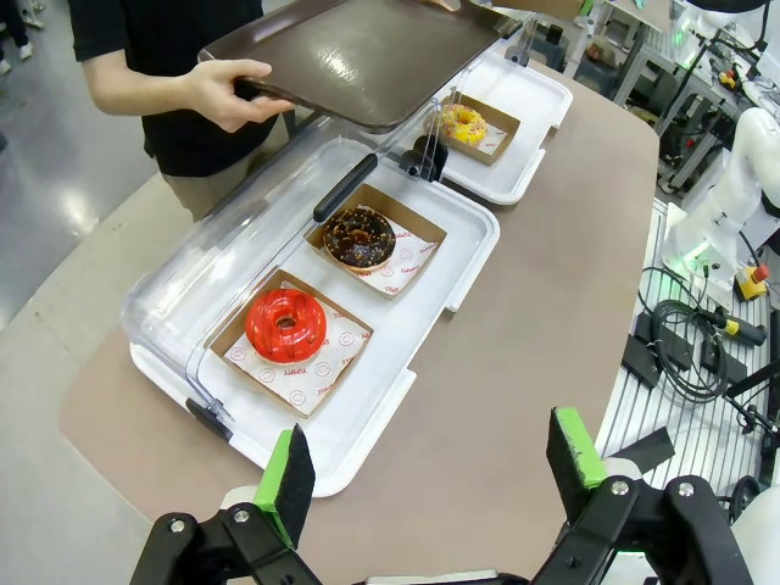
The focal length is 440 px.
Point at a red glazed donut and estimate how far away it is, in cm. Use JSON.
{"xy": [285, 328], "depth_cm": 48.3}
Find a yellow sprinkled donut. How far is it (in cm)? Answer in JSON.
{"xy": [464, 124], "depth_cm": 71.1}
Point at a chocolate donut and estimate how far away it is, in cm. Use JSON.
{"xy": [358, 237], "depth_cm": 56.7}
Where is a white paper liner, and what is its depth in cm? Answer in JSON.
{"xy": [301, 384], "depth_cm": 48.4}
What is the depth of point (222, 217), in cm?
39.1
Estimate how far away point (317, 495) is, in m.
0.41
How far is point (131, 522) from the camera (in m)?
1.08
